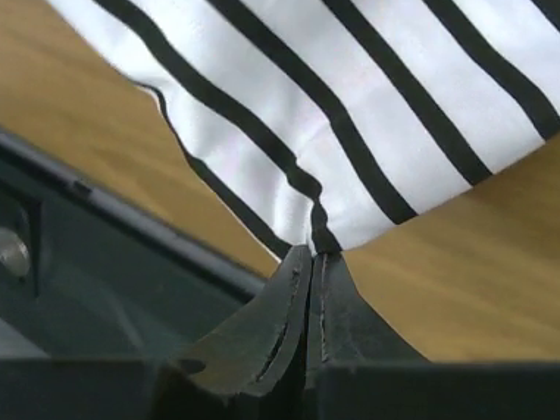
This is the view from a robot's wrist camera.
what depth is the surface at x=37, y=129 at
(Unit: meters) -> about 0.300 m
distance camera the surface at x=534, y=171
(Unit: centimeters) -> about 16.3 cm
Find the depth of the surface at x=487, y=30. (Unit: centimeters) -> about 15.0 cm
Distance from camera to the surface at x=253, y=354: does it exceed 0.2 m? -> no
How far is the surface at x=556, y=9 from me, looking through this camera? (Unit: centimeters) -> about 13.8 cm
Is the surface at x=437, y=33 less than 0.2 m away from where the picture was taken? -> yes
